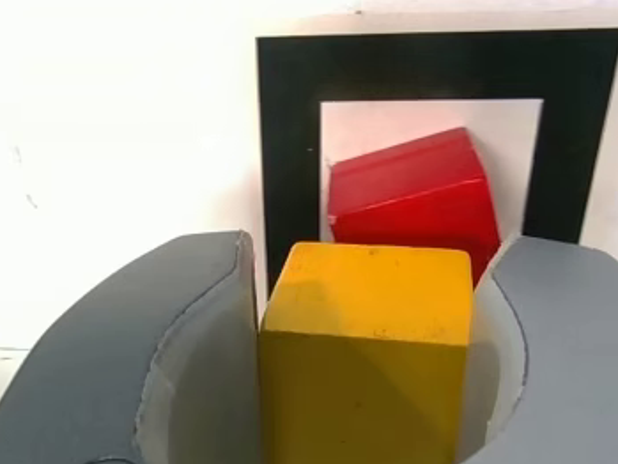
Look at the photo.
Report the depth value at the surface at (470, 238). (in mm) About 176 millimetres.
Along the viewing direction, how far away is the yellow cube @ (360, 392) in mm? About 128 millimetres.
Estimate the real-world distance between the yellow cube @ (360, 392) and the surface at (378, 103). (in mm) About 102 millimetres.
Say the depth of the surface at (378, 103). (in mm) About 205 millimetres.
